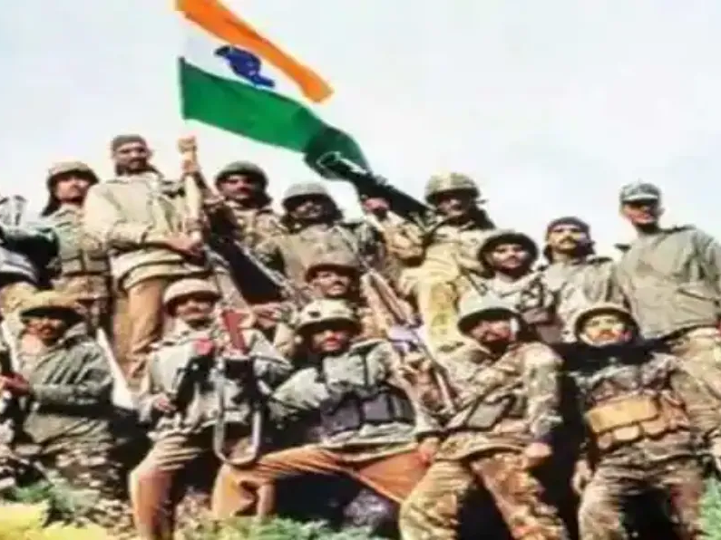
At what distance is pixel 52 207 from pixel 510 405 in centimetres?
278

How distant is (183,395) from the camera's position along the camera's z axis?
1280 centimetres

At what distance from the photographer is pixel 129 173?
13.8 meters

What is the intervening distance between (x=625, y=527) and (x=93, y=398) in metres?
2.59

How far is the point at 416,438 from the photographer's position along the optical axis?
1261 cm

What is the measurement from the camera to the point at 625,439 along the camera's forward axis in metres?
12.5

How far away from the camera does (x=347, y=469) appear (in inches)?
497

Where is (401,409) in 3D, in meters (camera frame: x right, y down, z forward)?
(0.19, 0.66, 12.70)

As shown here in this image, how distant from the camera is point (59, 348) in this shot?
1302 cm

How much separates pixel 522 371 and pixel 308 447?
3.48ft

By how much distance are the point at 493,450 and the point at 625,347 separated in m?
0.81

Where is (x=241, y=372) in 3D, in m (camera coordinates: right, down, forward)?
(-0.56, 0.49, 12.80)

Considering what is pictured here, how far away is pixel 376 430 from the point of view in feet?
41.5

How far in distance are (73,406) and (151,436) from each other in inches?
15.5

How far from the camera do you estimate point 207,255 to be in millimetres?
13396

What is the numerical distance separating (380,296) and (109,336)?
1.40m

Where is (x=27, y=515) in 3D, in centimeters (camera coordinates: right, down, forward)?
(-153, 113, 1244)

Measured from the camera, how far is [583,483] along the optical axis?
1257cm
